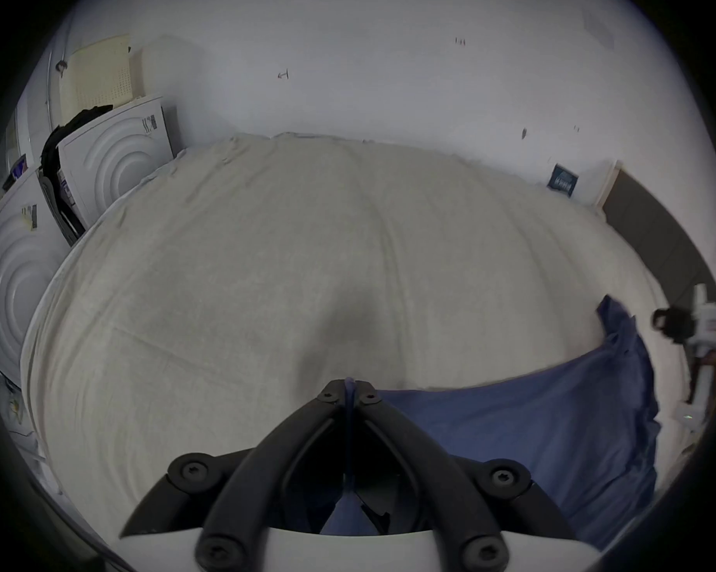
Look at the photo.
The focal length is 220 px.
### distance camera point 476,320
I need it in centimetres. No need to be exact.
The range from the camera to point 476,320 is 21 centimetres.

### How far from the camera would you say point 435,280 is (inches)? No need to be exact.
From where the picture was taken, point 435,280 is about 9 inches away.

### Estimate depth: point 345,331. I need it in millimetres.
In this image, the depth of point 345,331 is roughly 194 millimetres.

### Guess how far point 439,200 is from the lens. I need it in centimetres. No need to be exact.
Along the camera's viewing axis, point 439,200 is 37 centimetres out.

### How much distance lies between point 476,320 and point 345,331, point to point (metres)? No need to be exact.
A string stretched from point 476,320 to point 345,331 would measure 0.14 metres.

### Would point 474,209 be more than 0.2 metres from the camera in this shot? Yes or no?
yes

